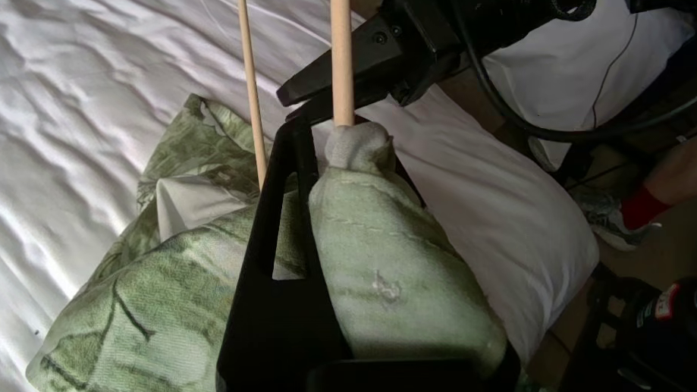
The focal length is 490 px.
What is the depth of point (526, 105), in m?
1.202
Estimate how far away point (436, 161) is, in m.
0.590
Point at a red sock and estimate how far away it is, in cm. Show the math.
Position in the image: (642, 205)
Opposite edges: (624, 219), (654, 197)
Size in the image = sqrt((654 - 624)^2 + (219 - 197)^2) = 37 px
True size ≈ 9.9 cm
Distance from the camera = focal length * true size / size in the image = 490 * 9.9 / 37 = 131.1 cm
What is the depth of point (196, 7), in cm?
63.7
